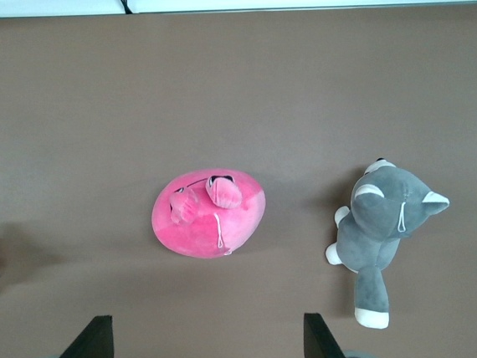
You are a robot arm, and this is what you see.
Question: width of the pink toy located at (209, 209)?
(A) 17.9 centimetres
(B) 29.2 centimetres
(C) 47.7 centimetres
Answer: A

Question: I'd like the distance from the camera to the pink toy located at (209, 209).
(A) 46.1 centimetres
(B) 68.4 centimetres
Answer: A

